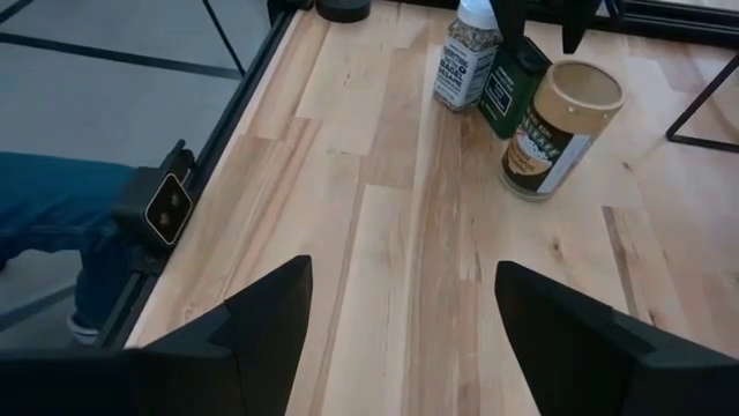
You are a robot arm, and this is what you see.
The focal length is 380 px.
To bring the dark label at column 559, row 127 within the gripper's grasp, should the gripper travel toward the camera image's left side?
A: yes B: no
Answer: B
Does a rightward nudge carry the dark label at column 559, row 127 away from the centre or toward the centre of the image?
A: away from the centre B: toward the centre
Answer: A
